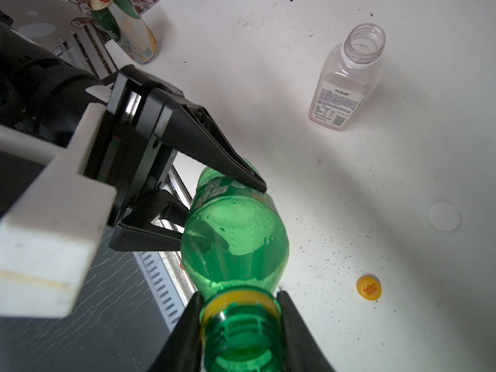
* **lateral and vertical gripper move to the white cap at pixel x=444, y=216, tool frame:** Right by 11.8 in / down by 3.6 in
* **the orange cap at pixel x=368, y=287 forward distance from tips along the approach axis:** 5.8 in
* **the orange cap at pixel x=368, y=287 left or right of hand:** Right
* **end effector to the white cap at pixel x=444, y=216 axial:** 7.7 in
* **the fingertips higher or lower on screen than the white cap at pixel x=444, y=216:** Lower
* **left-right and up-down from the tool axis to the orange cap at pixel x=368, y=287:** Right by 7.2 in / down by 6.8 in
